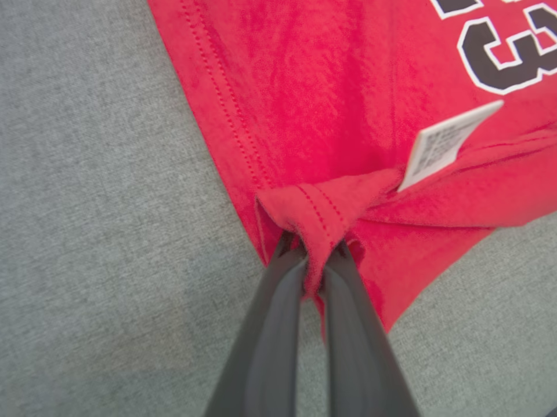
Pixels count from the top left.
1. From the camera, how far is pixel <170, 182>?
11.6 cm.
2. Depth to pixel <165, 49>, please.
12.1 cm.
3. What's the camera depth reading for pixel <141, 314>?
11.1 cm.
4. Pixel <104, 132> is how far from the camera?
11.6 cm.
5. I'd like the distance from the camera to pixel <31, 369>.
10.7 cm.
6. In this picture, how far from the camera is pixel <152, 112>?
11.8 cm.
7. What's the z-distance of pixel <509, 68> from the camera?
13.0 cm.
